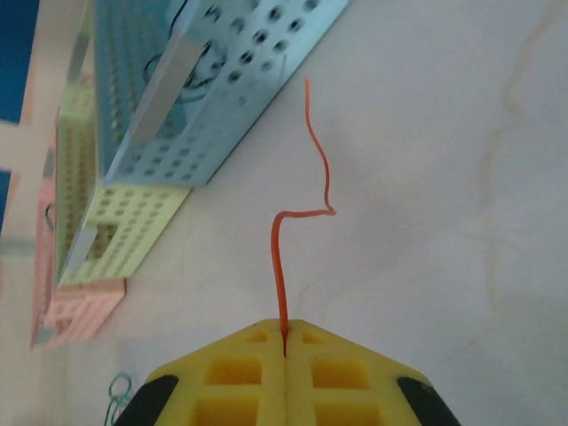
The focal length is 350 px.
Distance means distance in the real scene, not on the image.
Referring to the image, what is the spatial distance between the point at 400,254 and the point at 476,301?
3.6cm

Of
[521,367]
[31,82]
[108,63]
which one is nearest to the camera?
[521,367]

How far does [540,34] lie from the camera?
12.4cm

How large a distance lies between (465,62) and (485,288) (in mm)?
92

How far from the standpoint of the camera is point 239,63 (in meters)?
0.20

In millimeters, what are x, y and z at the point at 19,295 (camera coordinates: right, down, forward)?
(-608, 192, 800)

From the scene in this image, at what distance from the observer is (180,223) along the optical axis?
0.34 metres

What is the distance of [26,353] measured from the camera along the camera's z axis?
2.454 feet

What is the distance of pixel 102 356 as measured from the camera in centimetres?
51.3

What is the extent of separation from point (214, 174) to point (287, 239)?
0.370 feet

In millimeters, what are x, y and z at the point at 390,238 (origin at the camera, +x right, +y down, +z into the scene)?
(50, 12, 163)

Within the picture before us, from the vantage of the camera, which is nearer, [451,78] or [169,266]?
[451,78]

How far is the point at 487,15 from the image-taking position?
0.454 ft

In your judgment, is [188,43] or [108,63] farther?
[108,63]

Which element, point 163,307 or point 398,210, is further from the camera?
point 163,307

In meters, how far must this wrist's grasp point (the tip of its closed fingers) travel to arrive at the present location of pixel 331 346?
0.02

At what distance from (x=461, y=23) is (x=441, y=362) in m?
0.14

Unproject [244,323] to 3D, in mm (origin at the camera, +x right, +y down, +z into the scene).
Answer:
(-27, 78, 245)

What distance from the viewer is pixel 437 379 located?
0.457 ft

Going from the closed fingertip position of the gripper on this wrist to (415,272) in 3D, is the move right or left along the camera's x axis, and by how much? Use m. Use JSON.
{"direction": "right", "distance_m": 0.057}

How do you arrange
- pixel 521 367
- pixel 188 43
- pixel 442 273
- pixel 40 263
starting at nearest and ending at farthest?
pixel 521 367 < pixel 442 273 < pixel 188 43 < pixel 40 263

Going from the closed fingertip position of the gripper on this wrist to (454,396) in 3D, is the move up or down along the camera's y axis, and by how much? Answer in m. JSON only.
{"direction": "down", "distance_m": 0.037}

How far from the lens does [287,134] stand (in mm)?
228

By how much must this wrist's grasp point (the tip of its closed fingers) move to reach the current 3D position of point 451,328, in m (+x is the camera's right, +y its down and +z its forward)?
(0.066, 0.012, 0.043)

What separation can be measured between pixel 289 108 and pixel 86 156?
40.0 cm

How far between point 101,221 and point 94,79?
13.0 centimetres

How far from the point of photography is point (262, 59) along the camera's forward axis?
0.21 m
